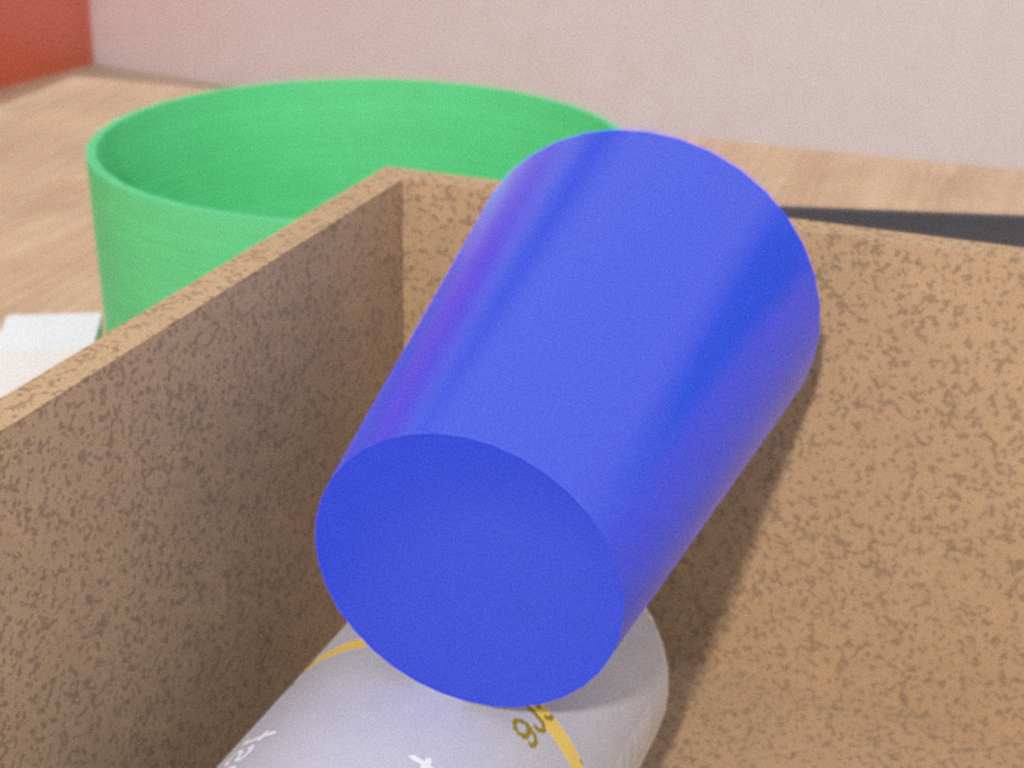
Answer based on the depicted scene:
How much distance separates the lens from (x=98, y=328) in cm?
55.1

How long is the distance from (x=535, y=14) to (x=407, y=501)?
381.3 centimetres

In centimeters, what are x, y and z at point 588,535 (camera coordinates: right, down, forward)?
(1.2, 2.4, 26.3)

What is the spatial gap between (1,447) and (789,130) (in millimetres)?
3614

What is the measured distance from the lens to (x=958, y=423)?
0.371 m

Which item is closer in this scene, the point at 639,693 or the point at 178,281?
the point at 639,693

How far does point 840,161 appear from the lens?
862 millimetres

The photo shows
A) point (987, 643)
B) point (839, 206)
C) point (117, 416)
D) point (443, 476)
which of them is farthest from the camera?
point (839, 206)

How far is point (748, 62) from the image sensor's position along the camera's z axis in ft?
12.319

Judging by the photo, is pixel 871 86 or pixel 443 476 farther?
pixel 871 86

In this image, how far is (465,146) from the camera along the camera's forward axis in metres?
0.602

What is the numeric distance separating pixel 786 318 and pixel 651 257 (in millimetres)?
37

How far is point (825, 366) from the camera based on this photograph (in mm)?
377

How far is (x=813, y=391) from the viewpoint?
38.1 centimetres

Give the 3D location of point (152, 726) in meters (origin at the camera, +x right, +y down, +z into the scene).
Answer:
(-0.071, 0.067, 0.327)

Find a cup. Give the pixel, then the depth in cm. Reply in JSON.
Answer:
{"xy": [567, 415], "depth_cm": 27.0}

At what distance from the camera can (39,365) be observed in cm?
53.2

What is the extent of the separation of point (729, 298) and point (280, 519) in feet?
0.379
